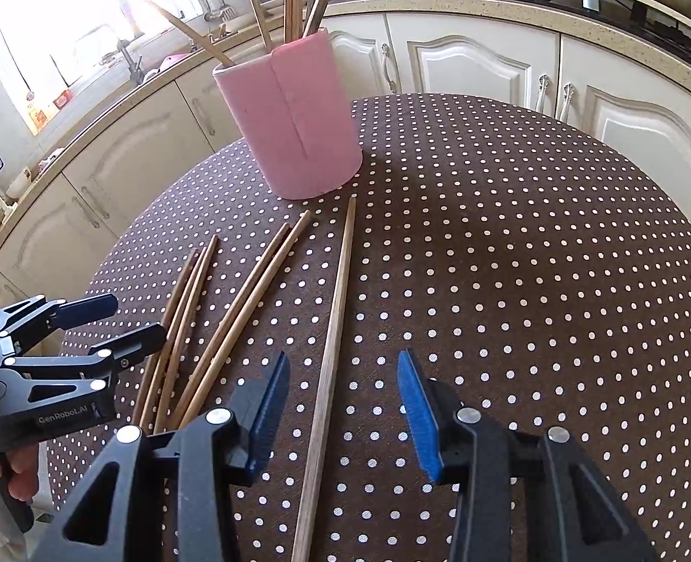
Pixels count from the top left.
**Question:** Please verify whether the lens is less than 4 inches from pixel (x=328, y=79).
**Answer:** No

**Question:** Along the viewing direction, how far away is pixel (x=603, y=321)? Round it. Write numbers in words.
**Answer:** Four inches

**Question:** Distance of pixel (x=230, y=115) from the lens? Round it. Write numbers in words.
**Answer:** Thirty-two inches

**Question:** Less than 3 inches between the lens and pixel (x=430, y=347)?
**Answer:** No

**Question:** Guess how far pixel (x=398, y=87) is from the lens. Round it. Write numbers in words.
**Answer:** Twenty-six inches

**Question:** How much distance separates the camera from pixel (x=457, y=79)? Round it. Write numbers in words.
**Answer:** Twenty inches

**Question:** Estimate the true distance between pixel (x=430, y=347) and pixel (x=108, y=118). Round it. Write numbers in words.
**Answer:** Thirty-seven inches

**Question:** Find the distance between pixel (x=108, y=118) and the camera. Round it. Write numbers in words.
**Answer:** Twenty-three inches

